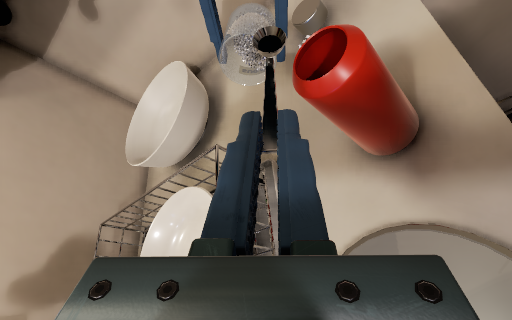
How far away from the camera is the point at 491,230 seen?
0.748ft

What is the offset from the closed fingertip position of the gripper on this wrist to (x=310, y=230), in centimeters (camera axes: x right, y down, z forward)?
(0.8, 4.3, -8.5)

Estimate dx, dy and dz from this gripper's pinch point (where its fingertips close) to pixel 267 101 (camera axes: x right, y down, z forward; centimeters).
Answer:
(-0.1, -1.7, 1.9)

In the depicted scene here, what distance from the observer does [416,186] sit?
0.278m

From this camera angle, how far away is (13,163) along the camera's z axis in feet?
1.735

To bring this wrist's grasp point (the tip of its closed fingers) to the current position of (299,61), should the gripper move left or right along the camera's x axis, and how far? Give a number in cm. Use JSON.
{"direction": "right", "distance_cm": 3.1}

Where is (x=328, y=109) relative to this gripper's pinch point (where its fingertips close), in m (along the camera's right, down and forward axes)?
(0.053, -0.021, 0.068)

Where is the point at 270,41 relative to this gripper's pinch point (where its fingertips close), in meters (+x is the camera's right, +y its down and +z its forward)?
(0.004, -0.078, 0.066)

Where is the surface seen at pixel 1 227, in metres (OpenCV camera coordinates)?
(-0.442, 0.117, 0.477)

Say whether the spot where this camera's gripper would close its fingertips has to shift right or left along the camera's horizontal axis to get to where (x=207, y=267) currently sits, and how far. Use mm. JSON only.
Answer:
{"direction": "left", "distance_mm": 19}

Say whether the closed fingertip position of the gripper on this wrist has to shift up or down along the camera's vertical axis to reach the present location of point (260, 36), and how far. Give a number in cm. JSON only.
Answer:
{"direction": "up", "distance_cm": 8.3}

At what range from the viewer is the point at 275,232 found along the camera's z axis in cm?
37.7

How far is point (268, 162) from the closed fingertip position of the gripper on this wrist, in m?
0.258

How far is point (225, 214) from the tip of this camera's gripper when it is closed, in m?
0.089

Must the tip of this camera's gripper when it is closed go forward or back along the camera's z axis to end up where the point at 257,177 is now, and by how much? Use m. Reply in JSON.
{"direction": "back", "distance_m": 0.047}

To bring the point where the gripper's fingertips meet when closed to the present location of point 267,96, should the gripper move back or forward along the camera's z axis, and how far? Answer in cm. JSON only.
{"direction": "forward", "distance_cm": 2.2}

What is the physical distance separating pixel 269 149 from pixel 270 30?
130mm

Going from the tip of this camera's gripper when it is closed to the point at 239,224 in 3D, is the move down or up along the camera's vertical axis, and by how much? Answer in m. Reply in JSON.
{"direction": "down", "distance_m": 0.043}
